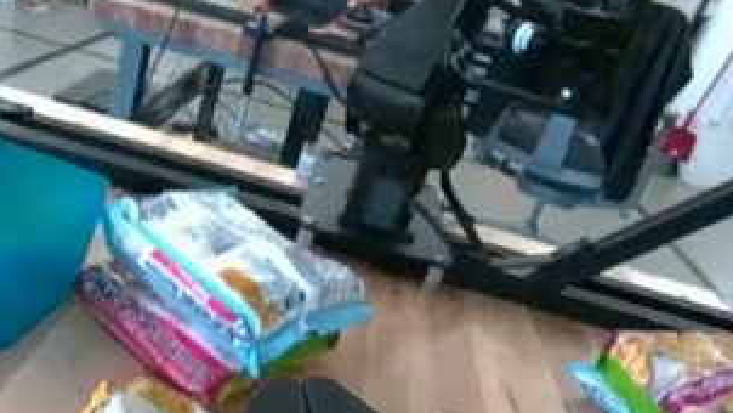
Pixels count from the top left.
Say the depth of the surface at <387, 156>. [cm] 63.1 cm
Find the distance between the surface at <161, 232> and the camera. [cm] 41.7 cm
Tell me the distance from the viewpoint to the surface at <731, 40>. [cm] 539.2 cm
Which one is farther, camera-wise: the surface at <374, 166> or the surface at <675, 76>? The surface at <675, 76>
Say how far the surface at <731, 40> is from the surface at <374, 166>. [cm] 533.4 cm
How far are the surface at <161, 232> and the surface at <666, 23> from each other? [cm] 249.1 cm
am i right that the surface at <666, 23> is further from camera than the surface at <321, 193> Yep
